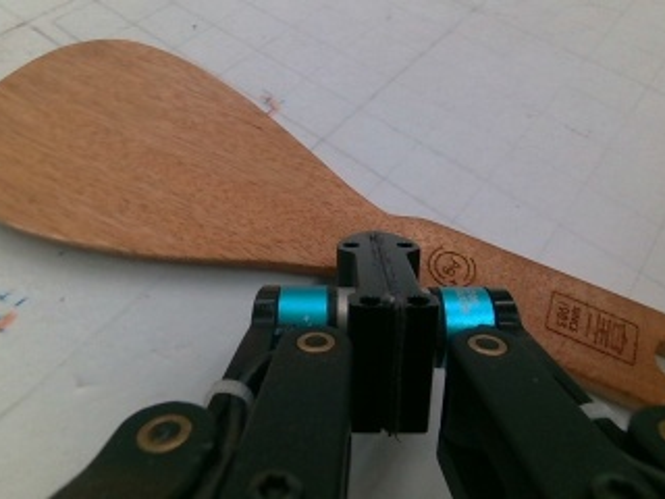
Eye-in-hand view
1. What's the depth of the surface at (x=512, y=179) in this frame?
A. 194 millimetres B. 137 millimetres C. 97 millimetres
B
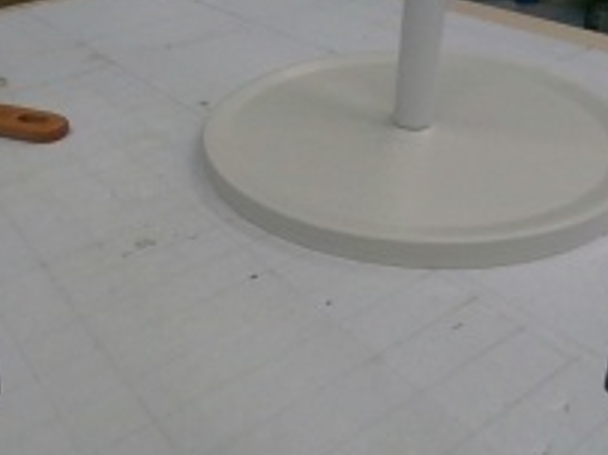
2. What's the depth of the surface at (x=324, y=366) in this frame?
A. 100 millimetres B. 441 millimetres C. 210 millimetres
C
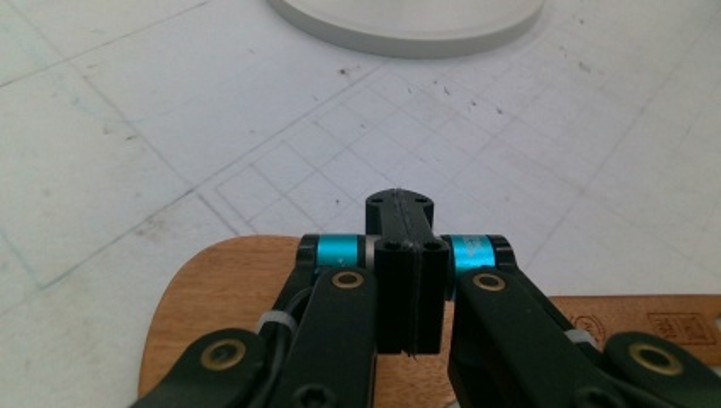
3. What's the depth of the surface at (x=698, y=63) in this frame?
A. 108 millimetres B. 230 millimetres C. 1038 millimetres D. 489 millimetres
B
